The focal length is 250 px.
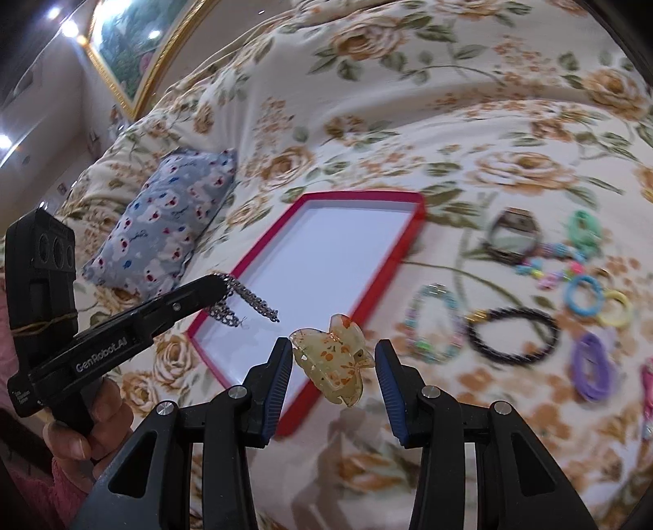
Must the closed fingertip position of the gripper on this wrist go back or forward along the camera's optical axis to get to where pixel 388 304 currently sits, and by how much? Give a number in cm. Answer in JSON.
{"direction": "forward", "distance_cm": 9.6}

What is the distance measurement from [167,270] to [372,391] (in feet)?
2.062

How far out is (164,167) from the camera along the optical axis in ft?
2.063

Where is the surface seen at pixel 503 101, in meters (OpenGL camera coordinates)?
(0.345, 0.359, -0.318)

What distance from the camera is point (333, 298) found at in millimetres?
263

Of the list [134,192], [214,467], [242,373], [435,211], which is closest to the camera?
[214,467]

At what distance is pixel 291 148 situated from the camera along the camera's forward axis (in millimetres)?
583

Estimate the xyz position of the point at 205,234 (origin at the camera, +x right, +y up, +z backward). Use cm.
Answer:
(-39.3, 14.1, -70.4)

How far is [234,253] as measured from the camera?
49.3 cm

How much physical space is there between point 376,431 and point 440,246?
0.186m

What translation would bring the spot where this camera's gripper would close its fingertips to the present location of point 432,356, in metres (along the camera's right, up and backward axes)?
(0.074, -0.021, -0.040)

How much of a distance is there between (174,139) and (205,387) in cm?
92.5

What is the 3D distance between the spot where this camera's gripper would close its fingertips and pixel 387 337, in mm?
87

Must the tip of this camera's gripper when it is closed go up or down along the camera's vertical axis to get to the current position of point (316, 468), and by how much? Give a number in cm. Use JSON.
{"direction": "down", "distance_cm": 9.8}

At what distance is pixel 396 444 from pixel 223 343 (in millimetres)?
246

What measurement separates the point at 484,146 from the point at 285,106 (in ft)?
1.581

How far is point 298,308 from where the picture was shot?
27.9 cm

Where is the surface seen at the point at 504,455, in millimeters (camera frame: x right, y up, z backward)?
(49, -50, -45)

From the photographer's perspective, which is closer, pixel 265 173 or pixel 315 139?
pixel 315 139

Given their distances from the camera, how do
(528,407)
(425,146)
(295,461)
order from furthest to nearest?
(425,146), (295,461), (528,407)

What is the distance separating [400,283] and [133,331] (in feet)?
0.710

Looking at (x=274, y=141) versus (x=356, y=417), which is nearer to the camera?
(x=356, y=417)

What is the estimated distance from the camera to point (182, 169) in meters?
0.636

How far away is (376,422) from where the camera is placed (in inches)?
6.07

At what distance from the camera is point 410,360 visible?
0.581 ft

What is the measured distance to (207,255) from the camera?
0.584m

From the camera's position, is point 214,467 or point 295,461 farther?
point 295,461
